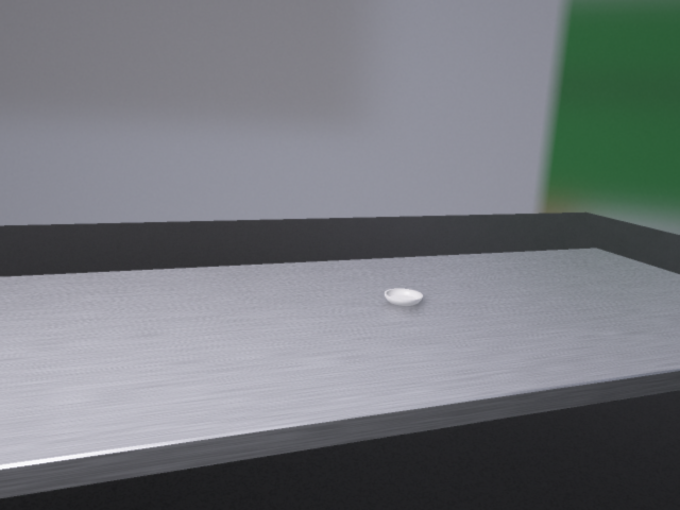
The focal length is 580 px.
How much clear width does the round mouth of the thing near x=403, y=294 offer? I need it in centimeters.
About 5.3 centimetres
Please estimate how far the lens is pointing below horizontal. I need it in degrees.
About 14°
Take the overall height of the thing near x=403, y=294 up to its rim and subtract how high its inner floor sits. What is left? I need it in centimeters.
About 0.8 centimetres
